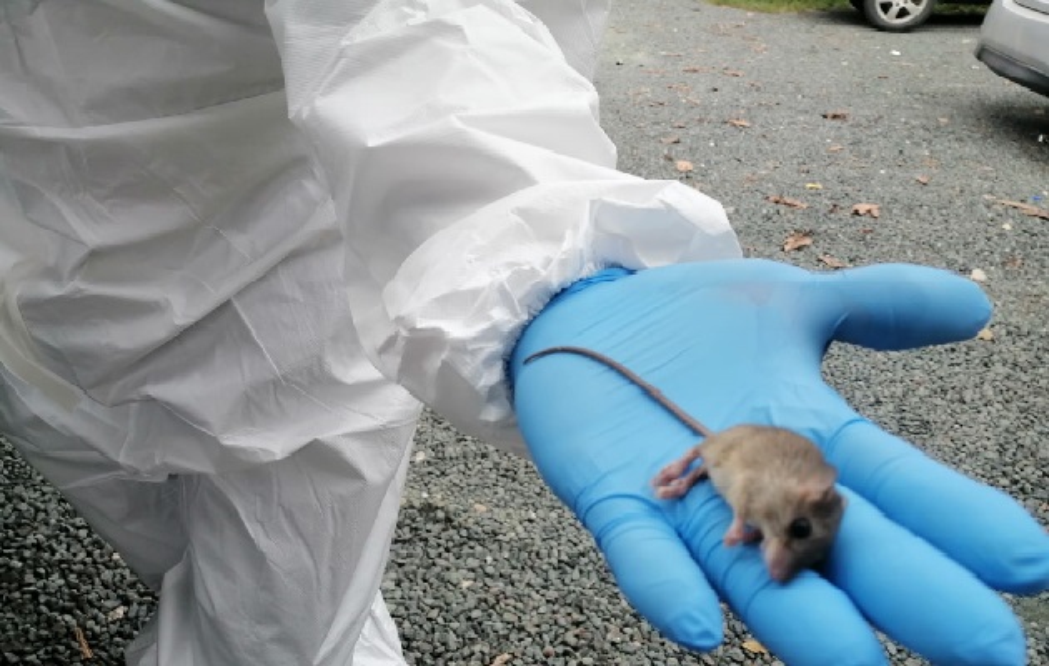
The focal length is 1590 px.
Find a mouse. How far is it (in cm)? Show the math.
Location: (751, 480)
Edge pixels: (551, 347), (831, 540)
Apparent size = √((831 - 551)² + (540 - 347)²) = 340 px
True size ≈ 11.5 cm
Distance from the camera = focal length × true size / apparent size = 1590 × 11.5 / 340 = 53.8 cm
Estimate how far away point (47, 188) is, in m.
0.73
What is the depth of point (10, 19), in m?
0.70
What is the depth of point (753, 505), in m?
0.54
